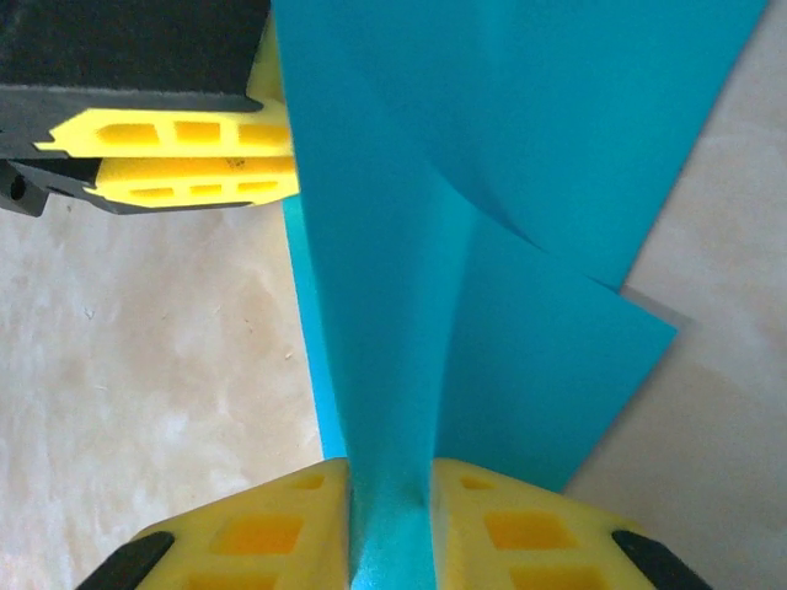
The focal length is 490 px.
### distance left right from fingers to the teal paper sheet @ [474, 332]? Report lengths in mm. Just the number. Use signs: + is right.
+15

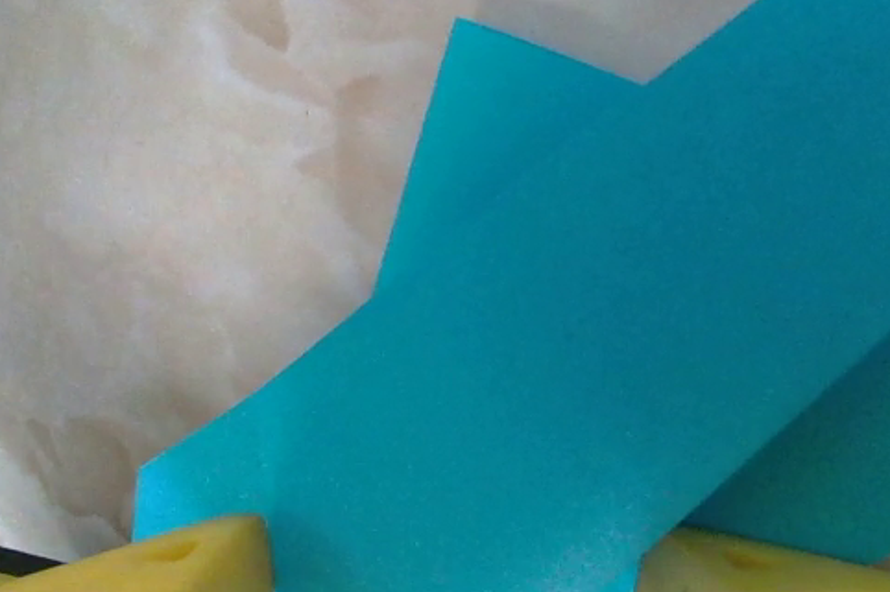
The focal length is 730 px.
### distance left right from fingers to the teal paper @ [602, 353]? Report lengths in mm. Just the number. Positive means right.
+12

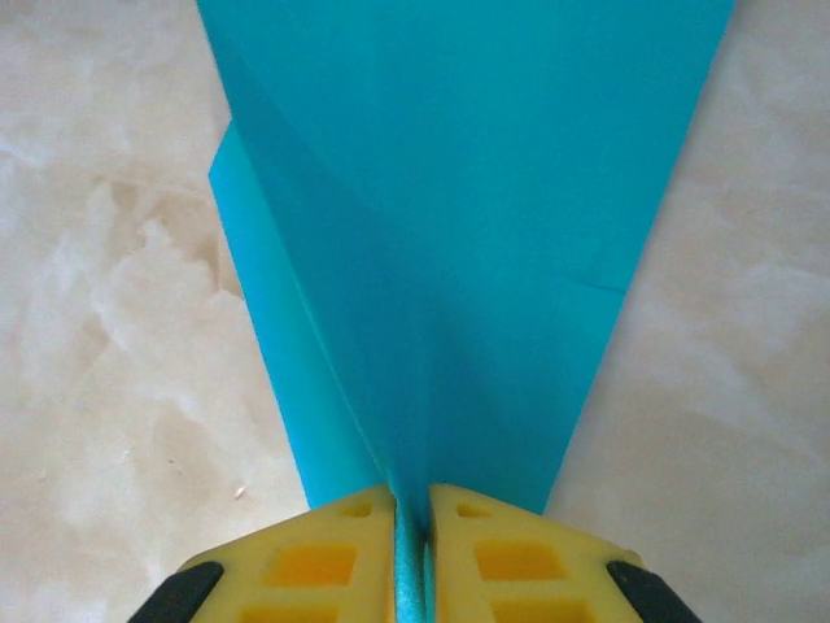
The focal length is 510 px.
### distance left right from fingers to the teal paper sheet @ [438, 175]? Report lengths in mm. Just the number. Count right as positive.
+4

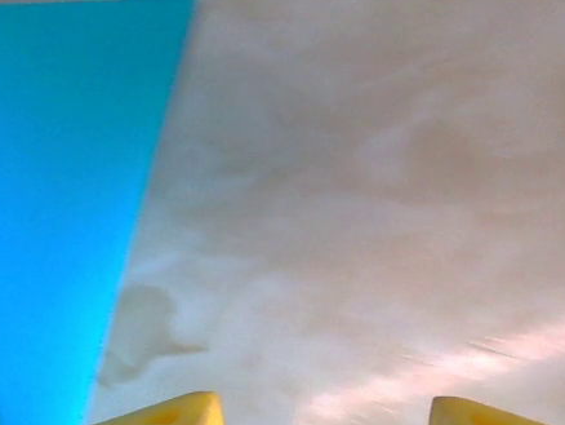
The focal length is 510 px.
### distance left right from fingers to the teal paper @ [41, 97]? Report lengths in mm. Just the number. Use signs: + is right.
-76

